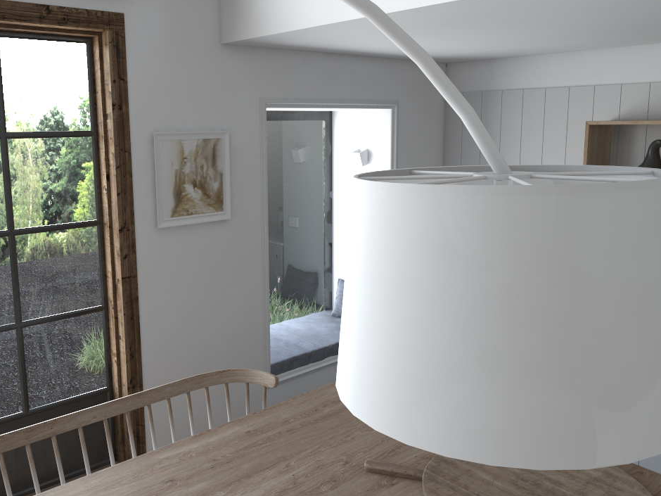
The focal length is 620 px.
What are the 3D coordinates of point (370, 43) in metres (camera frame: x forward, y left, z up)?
(3.22, -0.20, 1.07)

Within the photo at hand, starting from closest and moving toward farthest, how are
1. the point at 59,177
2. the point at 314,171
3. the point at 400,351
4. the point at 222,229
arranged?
the point at 400,351
the point at 59,177
the point at 222,229
the point at 314,171

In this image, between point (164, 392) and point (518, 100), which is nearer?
point (164, 392)

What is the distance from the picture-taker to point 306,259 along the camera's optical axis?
459 cm

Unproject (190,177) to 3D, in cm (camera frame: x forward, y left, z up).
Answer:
(313, 71, 36)

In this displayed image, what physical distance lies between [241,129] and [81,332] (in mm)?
1322

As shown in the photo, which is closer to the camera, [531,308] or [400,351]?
[531,308]

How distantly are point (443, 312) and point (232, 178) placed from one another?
2765mm

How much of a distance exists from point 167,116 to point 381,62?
1578 mm

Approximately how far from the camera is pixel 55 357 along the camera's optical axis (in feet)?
9.71

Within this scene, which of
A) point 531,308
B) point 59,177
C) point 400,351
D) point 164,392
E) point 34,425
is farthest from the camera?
point 59,177

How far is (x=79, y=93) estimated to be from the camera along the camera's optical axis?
9.30 ft

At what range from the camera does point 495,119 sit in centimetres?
419

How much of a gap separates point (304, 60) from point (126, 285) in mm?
1611

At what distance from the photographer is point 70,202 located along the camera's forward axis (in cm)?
289

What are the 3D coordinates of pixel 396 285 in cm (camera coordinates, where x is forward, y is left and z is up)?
(71, -7, -4)

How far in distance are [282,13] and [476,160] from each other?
2.06 m

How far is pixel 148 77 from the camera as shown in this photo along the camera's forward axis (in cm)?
291

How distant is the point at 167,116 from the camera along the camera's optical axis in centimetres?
300

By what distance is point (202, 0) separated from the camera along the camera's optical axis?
9.97 ft

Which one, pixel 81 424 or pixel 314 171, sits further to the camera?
pixel 314 171

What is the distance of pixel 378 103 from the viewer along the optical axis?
3989mm

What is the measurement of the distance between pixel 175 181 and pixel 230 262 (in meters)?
0.58
